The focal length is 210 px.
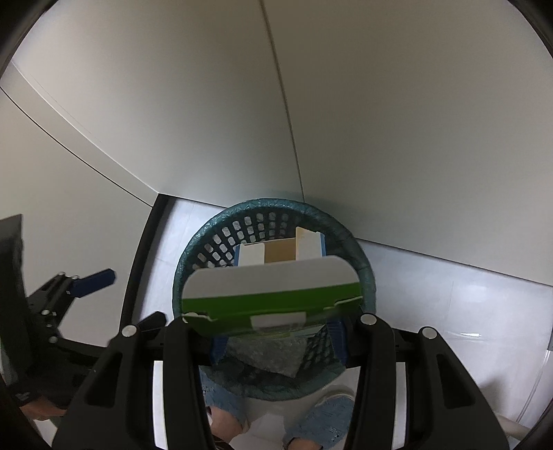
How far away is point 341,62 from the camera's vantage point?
0.097 meters

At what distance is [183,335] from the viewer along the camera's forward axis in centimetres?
6.3

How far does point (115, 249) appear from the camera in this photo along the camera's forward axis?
0.418 meters

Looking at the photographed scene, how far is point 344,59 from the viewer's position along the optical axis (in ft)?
0.308

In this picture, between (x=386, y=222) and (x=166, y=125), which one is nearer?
(x=166, y=125)

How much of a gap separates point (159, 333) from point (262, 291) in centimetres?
5.0

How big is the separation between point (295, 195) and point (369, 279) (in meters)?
0.155

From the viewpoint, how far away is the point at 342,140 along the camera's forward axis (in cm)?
16.7

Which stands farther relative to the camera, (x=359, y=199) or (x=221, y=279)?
(x=359, y=199)

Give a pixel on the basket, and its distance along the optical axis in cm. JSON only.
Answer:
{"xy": [363, 263], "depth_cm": 24.0}

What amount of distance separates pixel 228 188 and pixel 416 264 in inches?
17.85

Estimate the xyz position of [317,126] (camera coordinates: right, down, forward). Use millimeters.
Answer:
(30, -83, 162)

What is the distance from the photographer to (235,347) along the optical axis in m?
0.311

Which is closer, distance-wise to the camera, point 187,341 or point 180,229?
point 187,341

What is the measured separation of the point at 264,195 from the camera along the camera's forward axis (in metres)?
0.339

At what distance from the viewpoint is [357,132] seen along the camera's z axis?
152mm

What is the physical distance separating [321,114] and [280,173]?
0.118 m

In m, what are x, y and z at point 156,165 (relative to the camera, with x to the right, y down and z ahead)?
(-0.235, -0.113, 0.339)
